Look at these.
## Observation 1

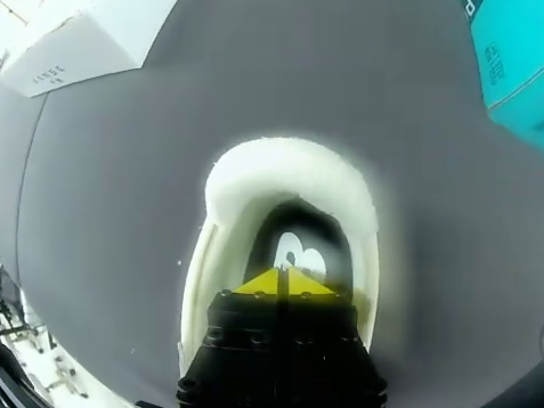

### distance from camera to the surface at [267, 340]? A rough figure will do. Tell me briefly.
Looks like 7 cm.

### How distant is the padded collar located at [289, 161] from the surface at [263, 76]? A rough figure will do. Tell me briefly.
Close to 16 cm.

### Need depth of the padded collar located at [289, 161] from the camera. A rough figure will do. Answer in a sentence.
The camera is 5 cm from the padded collar located at [289, 161].

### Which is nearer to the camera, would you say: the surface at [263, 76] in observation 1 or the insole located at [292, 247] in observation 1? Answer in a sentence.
That's the insole located at [292, 247] in observation 1.

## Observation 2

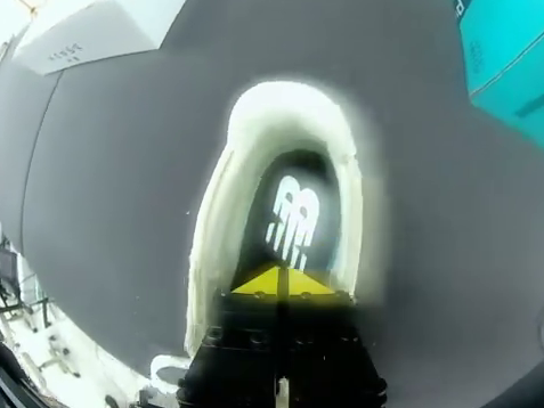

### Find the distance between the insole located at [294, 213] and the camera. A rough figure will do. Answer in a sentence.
The camera is 14 cm from the insole located at [294, 213].

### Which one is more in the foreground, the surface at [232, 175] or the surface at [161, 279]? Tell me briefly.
The surface at [232, 175], it seems.

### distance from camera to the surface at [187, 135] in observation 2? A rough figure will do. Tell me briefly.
Roughly 21 cm.

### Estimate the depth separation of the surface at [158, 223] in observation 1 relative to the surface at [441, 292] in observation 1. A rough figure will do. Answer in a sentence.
That's about 4 cm.

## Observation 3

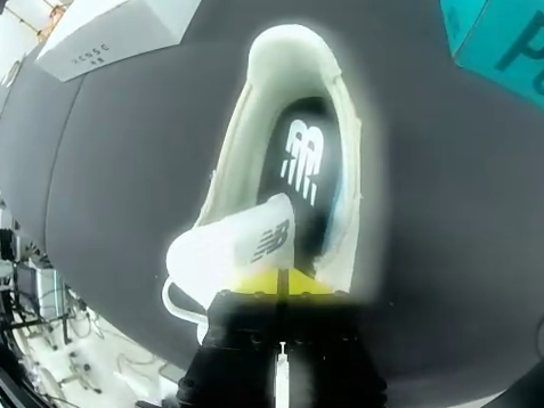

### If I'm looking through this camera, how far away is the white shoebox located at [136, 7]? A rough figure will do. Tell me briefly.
Depth: 18 cm.

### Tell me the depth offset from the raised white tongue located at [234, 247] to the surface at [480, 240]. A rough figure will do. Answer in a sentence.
The surface at [480, 240] is farther by 6 cm.

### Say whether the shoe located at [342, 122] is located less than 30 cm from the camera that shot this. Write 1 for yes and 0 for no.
1

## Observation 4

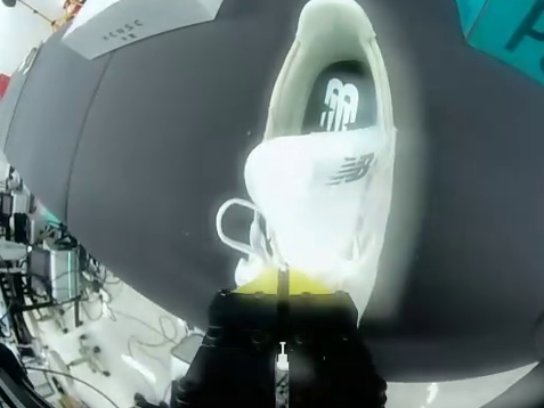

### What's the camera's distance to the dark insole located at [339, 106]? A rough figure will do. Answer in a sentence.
The depth is 17 cm.

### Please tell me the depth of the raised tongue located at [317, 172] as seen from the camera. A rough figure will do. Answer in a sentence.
The depth is 11 cm.

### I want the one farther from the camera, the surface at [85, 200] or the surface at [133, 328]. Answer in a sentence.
It would be the surface at [133, 328].

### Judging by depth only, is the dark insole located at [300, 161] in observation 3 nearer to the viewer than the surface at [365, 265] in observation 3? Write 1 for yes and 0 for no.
1

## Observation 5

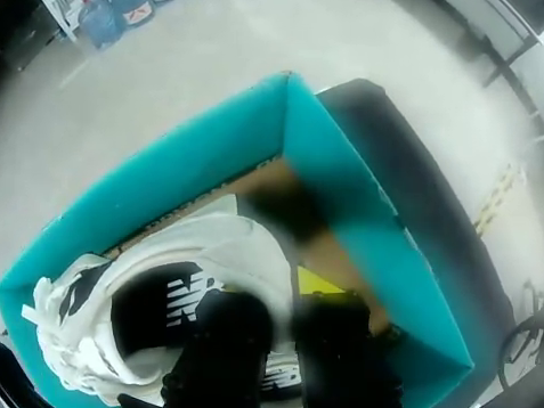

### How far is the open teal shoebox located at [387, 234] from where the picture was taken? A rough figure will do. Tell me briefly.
About 15 cm from the camera.

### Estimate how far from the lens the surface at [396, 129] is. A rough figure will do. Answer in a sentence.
I'd estimate 30 cm.

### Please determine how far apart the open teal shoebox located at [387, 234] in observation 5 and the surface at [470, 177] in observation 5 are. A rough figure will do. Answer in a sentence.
They're about 147 cm apart.

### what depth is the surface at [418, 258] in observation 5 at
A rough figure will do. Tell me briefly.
Roughly 13 cm from the viewpoint.

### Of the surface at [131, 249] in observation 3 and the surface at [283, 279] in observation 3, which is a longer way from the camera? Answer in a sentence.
I think the surface at [131, 249] in observation 3.

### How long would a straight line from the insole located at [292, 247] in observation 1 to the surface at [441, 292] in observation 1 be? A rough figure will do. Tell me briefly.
Looks like 13 cm.

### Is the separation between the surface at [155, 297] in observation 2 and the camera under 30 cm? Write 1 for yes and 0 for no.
1

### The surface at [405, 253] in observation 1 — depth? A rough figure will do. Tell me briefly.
Approximately 15 cm.

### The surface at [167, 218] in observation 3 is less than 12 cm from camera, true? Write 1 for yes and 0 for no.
0

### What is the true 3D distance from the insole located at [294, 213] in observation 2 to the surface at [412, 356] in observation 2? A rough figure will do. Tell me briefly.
~19 cm

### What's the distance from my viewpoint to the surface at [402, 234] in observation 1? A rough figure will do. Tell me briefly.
Close to 15 cm.

